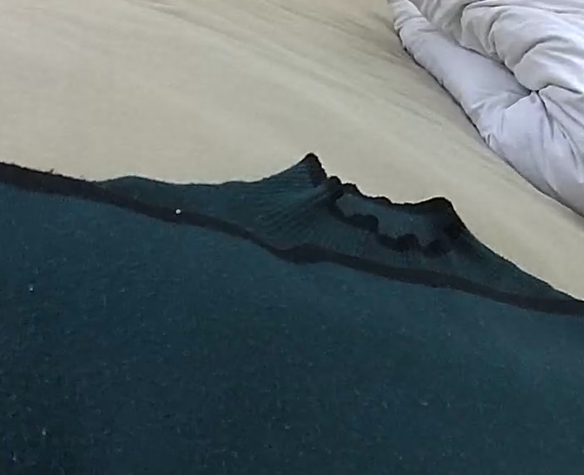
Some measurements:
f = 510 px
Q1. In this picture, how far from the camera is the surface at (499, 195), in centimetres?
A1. 39.7 centimetres.

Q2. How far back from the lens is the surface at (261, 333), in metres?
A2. 0.147 metres.

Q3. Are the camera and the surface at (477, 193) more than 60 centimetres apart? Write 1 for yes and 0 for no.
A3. 0

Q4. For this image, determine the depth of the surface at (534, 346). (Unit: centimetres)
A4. 20.1 centimetres.

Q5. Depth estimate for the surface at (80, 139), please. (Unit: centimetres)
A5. 21.2 centimetres.

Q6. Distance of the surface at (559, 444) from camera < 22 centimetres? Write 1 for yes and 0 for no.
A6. 1

